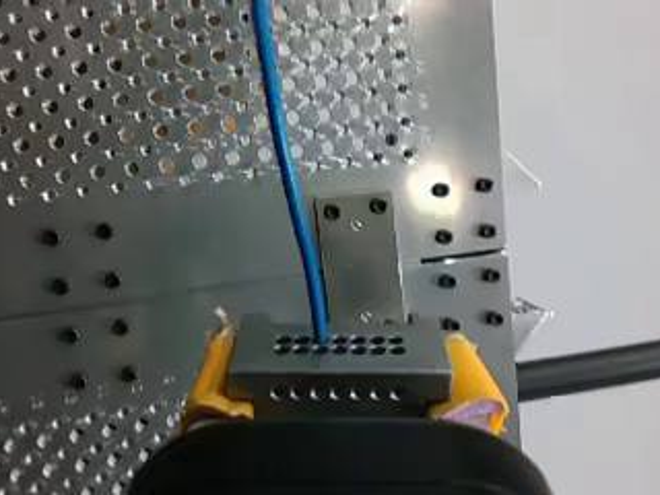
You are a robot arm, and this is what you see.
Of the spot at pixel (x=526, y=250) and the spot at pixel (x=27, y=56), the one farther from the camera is the spot at pixel (x=526, y=250).
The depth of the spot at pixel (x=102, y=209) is 37.6 centimeters.
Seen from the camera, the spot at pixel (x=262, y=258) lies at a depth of 39.3 centimeters.
